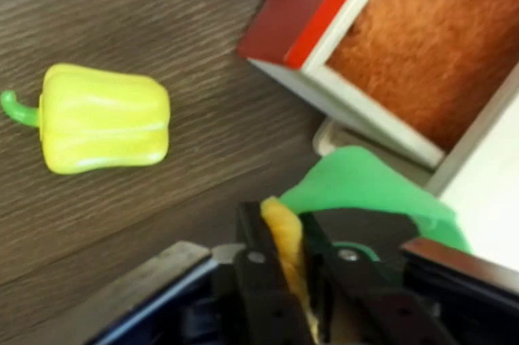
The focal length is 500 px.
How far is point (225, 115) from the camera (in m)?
0.27
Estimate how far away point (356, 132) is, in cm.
25.0
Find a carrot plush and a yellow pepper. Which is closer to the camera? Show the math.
Carrot plush: pixel (285, 233), depth ≈ 14.7 cm
Yellow pepper: pixel (104, 120), depth ≈ 22.1 cm
Depths: 14.7 < 22.1
Answer: carrot plush
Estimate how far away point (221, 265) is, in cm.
12.7
